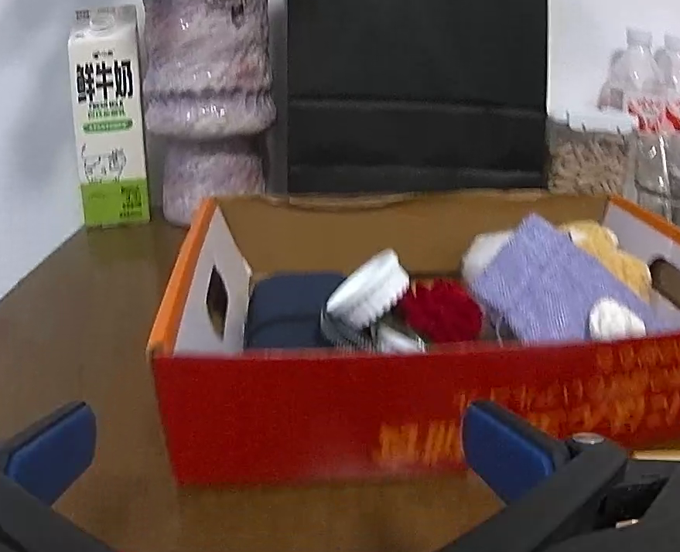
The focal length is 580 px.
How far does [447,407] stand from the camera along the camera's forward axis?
0.23 metres

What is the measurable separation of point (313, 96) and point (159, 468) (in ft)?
1.27

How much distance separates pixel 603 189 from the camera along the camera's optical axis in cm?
56.9

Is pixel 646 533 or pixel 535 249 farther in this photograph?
pixel 535 249

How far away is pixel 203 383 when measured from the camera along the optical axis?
21.0 centimetres

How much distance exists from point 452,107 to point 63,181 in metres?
0.47

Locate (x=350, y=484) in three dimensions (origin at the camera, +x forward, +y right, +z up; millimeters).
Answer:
(243, 6, -92)

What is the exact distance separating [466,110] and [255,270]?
26.1 cm

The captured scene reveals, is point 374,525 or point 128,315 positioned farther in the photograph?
point 128,315

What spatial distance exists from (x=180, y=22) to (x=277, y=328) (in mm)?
332

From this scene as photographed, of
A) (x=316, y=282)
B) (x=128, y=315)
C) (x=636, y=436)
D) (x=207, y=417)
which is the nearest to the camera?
(x=207, y=417)

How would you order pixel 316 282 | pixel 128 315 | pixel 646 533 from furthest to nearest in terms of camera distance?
pixel 128 315 > pixel 316 282 > pixel 646 533

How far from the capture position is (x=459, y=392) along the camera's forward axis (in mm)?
223

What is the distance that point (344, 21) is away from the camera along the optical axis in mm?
503

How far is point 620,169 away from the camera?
0.56 metres

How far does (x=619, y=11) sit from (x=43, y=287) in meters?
0.69

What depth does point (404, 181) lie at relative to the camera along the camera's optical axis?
557 millimetres

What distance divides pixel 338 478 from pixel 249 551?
0.05 m

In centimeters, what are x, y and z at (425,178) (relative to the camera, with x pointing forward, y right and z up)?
(55.7, 8.4, 9.5)

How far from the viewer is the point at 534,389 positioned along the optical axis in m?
0.23

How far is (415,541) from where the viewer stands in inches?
8.37

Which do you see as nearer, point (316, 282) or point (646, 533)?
point (646, 533)

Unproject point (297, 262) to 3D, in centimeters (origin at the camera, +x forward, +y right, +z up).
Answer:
(43.9, -3.2, 1.0)
